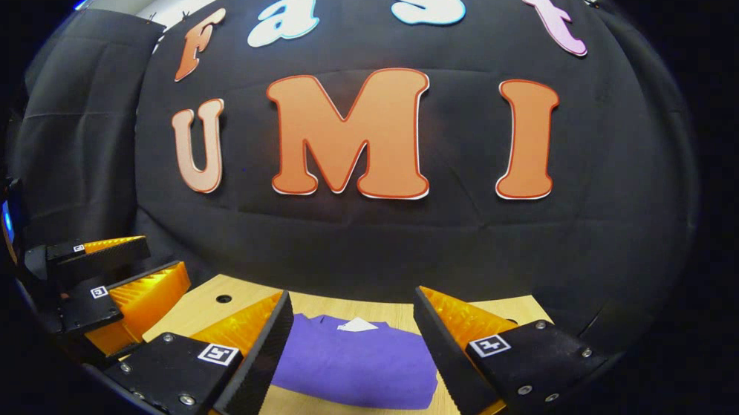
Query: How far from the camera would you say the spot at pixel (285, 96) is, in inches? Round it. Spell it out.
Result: Eighteen inches.
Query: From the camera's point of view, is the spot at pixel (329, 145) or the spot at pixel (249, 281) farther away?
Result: The spot at pixel (249, 281).
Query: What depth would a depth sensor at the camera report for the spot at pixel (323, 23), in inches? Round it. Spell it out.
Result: Sixteen inches.
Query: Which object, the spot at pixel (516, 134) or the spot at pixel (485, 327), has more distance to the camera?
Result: The spot at pixel (516, 134).
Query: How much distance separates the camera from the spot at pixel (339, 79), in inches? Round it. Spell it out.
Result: Seventeen inches.
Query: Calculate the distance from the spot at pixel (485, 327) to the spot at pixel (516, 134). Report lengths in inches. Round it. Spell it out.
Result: Nineteen inches.
